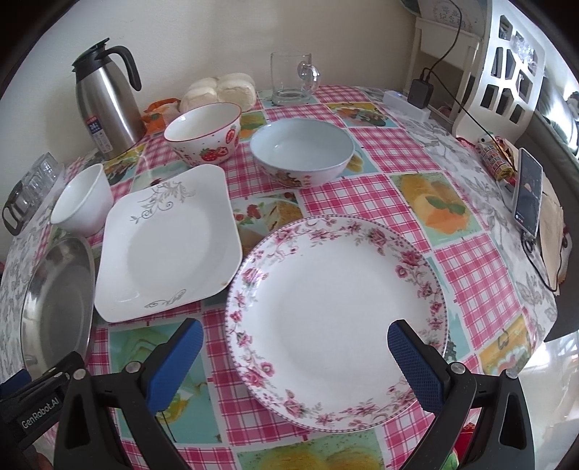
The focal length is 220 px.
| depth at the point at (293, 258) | 20 cm |
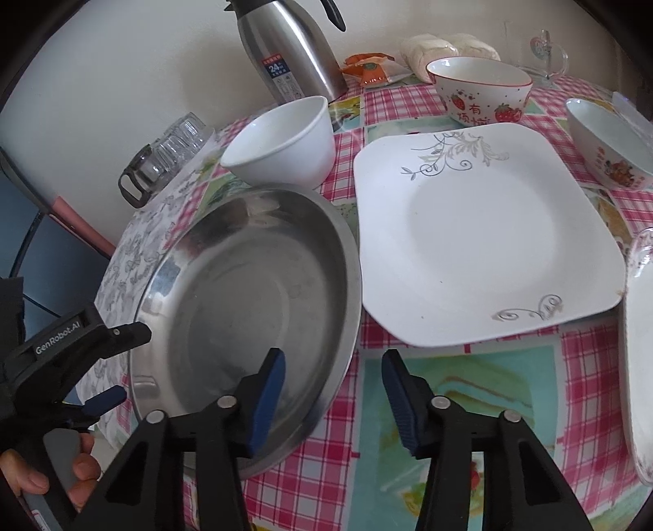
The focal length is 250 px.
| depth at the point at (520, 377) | 10 cm |
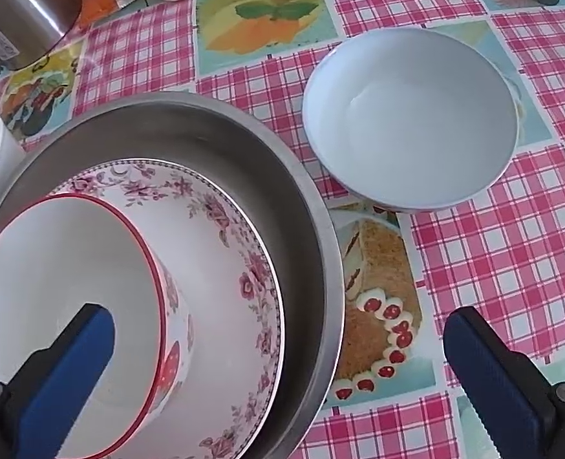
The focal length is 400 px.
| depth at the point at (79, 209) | 16 cm |
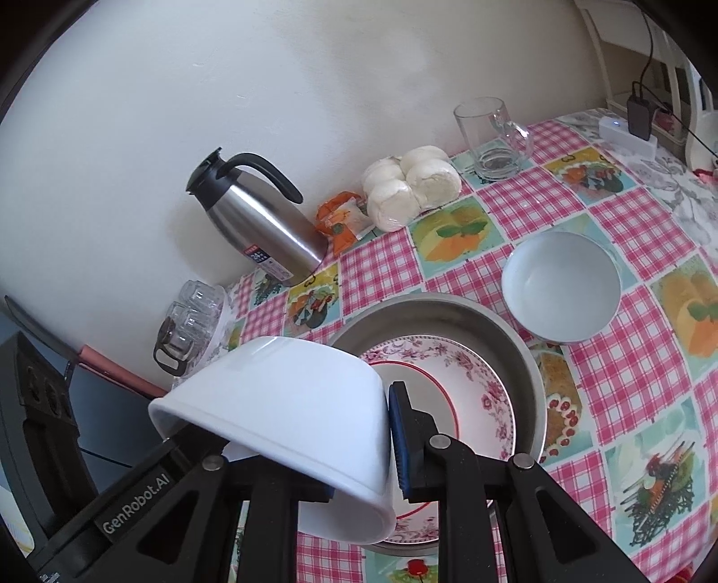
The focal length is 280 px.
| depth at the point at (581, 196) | 26 cm |
